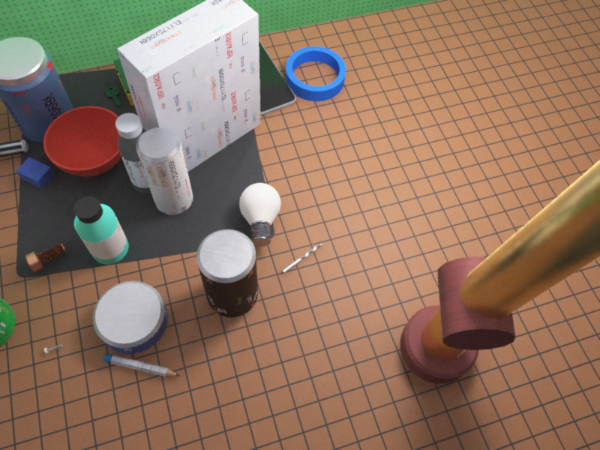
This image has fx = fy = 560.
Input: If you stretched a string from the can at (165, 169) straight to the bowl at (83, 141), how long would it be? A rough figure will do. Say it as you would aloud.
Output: twenty-two centimetres
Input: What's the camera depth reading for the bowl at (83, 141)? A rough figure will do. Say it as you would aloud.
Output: eighty-three centimetres
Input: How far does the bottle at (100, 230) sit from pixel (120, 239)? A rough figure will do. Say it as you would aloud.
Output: five centimetres
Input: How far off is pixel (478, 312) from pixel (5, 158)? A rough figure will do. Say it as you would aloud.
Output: sixty-eight centimetres
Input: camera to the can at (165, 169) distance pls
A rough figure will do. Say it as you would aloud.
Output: sixty-nine centimetres
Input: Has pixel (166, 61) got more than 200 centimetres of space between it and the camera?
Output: no
